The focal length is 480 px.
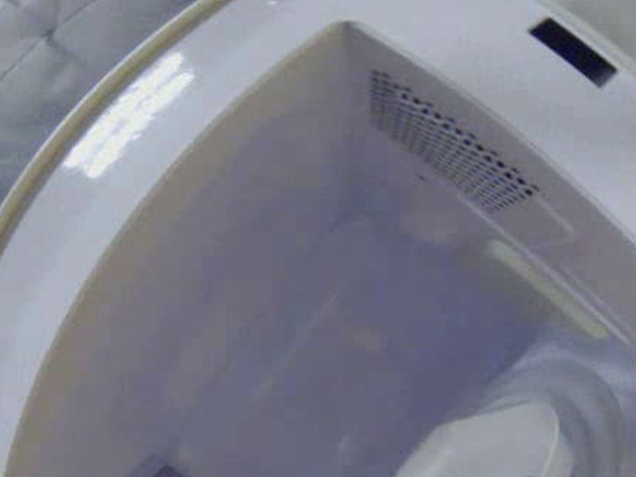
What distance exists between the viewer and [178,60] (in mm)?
90

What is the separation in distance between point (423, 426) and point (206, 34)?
314 mm

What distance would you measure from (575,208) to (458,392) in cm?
24.8

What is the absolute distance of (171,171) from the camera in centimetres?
9.0

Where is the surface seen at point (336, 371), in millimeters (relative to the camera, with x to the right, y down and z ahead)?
(11, 105, 313)

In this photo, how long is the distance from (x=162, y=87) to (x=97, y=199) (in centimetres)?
2.8

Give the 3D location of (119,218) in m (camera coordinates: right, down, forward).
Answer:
(-0.040, -0.007, 0.088)

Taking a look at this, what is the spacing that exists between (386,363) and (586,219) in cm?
23.8

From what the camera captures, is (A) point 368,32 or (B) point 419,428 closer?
(A) point 368,32

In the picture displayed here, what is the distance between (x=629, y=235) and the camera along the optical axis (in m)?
0.088

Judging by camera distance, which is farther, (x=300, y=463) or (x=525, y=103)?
(x=300, y=463)

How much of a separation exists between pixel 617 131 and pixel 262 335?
0.880ft

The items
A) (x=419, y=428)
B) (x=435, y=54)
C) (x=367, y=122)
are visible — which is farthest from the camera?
(x=419, y=428)

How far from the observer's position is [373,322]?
31.2 cm

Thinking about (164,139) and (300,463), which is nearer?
(164,139)

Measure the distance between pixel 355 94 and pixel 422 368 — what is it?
0.242 m

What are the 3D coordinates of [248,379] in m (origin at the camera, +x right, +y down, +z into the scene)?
(-0.053, 0.108, 0.314)

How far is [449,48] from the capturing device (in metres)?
0.089

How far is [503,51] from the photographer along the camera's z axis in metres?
0.092

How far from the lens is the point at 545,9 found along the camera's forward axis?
0.094 m

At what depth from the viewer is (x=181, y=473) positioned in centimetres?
30.7

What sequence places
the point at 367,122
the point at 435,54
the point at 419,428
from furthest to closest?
the point at 419,428
the point at 367,122
the point at 435,54

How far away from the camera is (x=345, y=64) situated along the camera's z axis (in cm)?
10.8
